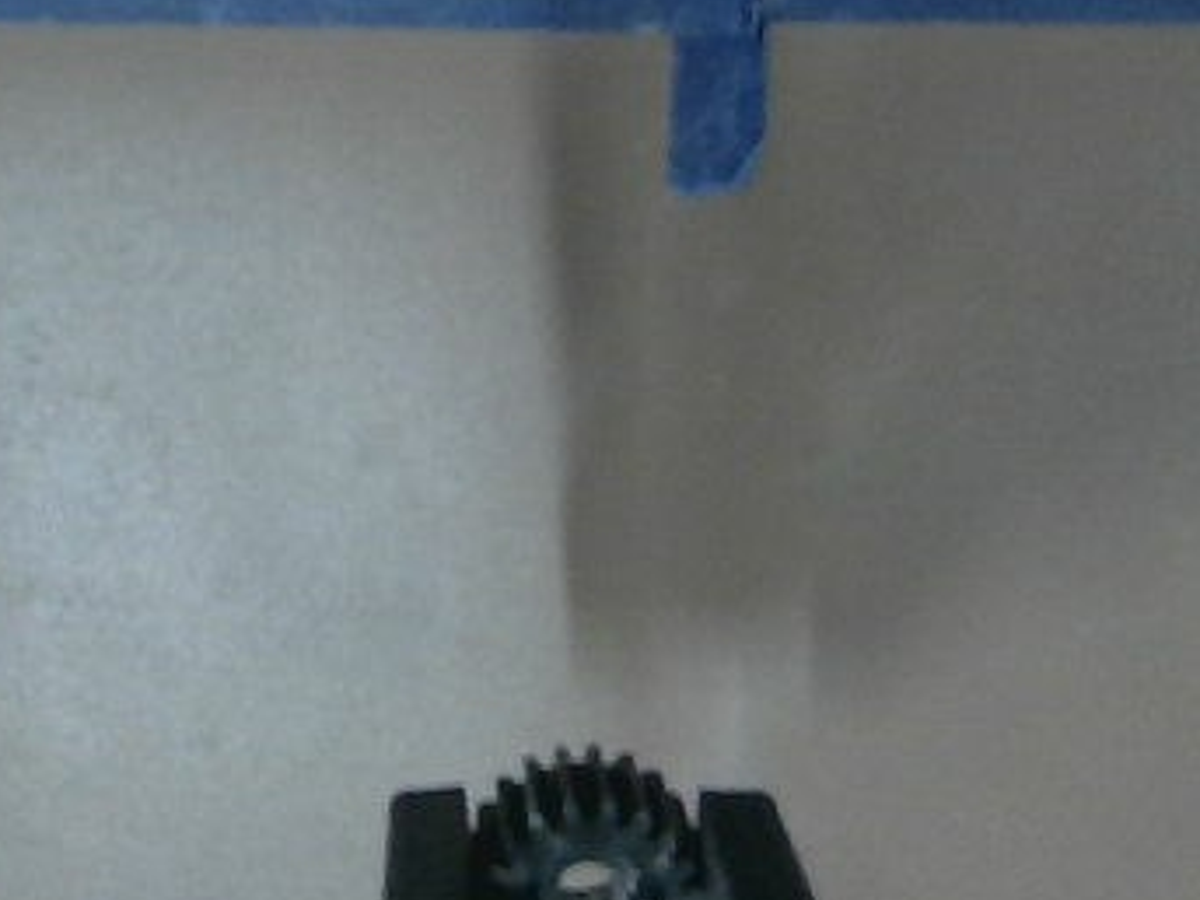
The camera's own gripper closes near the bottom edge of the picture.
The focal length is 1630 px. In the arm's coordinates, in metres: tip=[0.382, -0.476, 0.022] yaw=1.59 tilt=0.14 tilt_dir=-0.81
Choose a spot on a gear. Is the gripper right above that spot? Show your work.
Gear: at (582, 849)
Spot straight below the gripper: (581, 894)
Offset right in the image: about 0.001 m
Offset up in the image: about 0.008 m
Image right, in the arm's axes = (cos(yaw), sin(yaw)) = (cos(1.59), sin(1.59)) = (-0.019, 1.000)
Image up, in the arm's axes = (-sin(yaw), cos(yaw)) = (-1.000, -0.019)
Move = offset right * image right + offset up * image up = 0.001 * (-0.019, 1.000) + 0.008 * (-1.000, -0.019) = (-0.008, 0.001) m
New position = tip + move = (0.382, -0.476) + (-0.008, 0.001) = (0.374, -0.475) m
Length of the move = sqrt((-0.008)^2 + 0.001^2) = 0.008 m
Lined up (within 0.02 m)? 0.008 < 0.02, so yes
